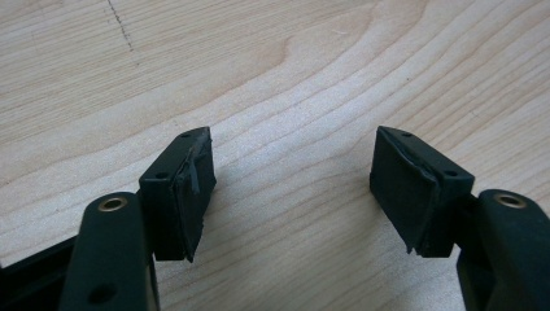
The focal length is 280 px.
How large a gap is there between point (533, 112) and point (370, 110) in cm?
7.2

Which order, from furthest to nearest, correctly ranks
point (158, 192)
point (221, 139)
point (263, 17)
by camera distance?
point (263, 17)
point (221, 139)
point (158, 192)

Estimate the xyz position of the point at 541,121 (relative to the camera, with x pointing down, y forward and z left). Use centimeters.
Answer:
(-1.5, 12.1, -11.5)

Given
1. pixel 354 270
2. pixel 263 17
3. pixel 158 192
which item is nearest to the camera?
pixel 158 192

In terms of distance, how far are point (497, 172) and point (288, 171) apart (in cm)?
8.2

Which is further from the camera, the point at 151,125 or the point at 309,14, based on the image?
the point at 309,14

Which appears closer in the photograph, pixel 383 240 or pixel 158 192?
pixel 158 192

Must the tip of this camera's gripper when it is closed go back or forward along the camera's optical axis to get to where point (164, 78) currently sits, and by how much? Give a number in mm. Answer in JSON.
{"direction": "forward", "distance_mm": 20}

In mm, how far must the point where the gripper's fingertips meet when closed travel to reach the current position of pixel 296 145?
7

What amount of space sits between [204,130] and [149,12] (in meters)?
0.097

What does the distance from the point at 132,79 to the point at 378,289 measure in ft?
0.428

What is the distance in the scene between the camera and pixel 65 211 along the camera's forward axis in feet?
0.329

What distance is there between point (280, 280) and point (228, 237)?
0.022 metres

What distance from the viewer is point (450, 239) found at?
2.81 inches

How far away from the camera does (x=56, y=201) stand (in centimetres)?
10.2

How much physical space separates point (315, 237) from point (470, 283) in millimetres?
46

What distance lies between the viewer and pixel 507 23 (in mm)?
147

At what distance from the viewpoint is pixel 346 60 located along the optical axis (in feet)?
0.440

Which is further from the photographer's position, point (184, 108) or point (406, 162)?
point (184, 108)

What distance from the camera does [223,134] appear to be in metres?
0.115

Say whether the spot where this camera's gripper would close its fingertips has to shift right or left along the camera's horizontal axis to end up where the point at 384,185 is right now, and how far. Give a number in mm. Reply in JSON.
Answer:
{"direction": "right", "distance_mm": 29}

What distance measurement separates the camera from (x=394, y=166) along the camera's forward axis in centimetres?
8.2

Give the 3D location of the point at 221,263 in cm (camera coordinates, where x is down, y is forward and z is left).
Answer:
(3.6, 9.4, 1.8)

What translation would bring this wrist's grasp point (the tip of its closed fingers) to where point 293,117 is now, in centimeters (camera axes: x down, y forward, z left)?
(-1.2, 1.2, -0.3)

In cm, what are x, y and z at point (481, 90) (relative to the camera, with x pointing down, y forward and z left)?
(-3.0, 12.8, -9.4)

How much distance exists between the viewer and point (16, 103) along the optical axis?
4.74 inches

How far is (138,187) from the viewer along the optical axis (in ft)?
0.344
